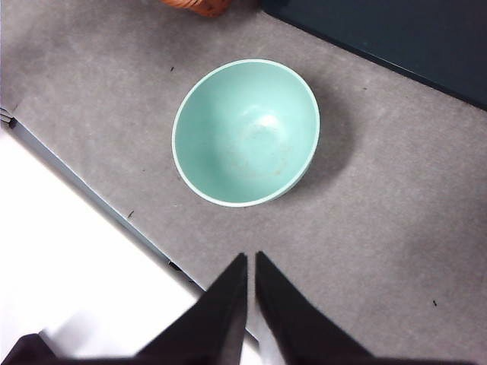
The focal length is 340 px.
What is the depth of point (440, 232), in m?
0.259
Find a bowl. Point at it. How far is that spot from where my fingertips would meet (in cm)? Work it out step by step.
Where the fingertips would meet: pixel (252, 263), depth ≈ 12.3 cm
Bowl: pixel (246, 129), depth ≈ 31.9 cm
Forward = object depth - fingertip depth = 31.9 - 12.3 = 19.6 cm
Right of the fingertips ≈ -0.4 cm
Down from the fingertips ≈ -7.8 cm
Distance = √(forward² + right² + down²) = √(19.6² + (-0.4)² + (-7.8)²) = 21.1 cm
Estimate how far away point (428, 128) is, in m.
0.279
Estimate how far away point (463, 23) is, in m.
0.284
